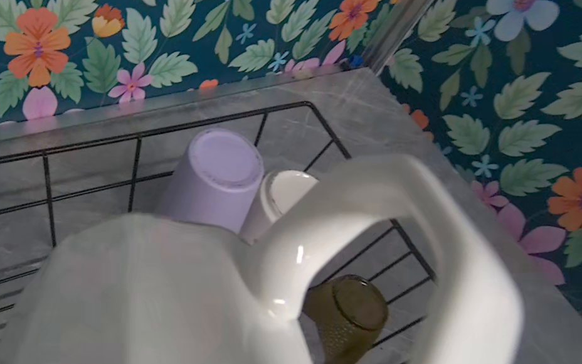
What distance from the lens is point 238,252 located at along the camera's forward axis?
0.093 meters

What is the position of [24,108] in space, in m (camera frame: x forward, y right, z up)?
(0.450, -0.311, 0.087)

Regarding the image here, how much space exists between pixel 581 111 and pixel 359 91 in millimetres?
272

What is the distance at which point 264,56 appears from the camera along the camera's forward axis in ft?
2.253

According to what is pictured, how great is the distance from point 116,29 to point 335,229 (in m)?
0.468

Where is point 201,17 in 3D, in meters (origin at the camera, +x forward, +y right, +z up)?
(0.553, -0.116, 0.188)

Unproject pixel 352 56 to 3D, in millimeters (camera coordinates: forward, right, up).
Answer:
(852, 90, 196)

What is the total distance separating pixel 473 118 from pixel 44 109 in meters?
0.652

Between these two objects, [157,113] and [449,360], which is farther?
[157,113]

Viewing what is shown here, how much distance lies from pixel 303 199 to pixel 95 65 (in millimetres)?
473

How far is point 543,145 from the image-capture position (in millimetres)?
749

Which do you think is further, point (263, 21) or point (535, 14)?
point (535, 14)

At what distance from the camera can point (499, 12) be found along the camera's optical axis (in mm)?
760

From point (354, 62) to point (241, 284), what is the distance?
0.786m

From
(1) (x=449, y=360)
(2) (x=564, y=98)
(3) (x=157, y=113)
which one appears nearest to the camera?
(1) (x=449, y=360)

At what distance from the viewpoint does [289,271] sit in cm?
9.0

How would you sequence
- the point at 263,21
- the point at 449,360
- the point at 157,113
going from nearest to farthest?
the point at 449,360, the point at 157,113, the point at 263,21

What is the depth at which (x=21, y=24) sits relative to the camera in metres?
0.393

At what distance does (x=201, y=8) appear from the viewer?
1.778 ft

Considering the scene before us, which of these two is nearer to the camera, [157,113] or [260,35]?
[157,113]

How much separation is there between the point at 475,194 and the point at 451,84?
0.171m

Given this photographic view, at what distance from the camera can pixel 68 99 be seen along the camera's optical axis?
48.7cm

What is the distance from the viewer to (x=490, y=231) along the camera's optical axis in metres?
0.704
